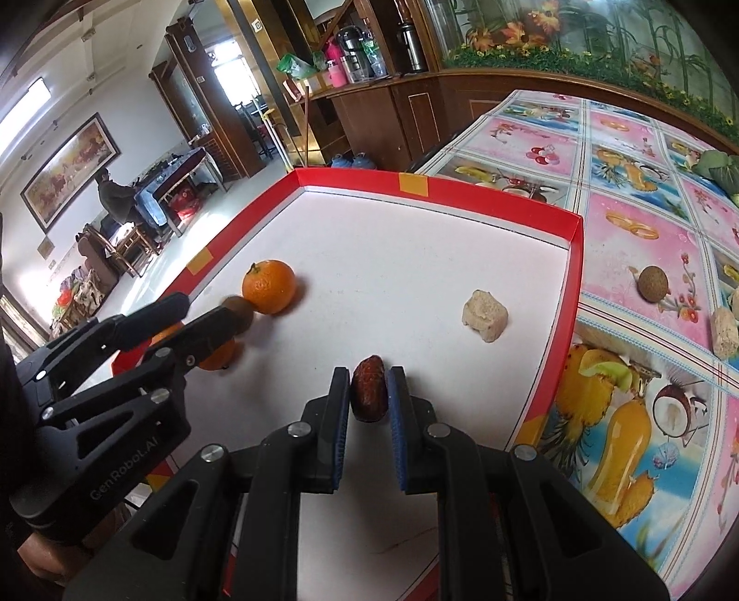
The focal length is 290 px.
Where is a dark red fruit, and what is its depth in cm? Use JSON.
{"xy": [368, 391], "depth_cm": 11.3}
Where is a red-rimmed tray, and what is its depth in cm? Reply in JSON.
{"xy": [575, 259], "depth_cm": 12.3}
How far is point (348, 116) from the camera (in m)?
1.337
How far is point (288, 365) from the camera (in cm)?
15.2
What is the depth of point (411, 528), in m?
0.090
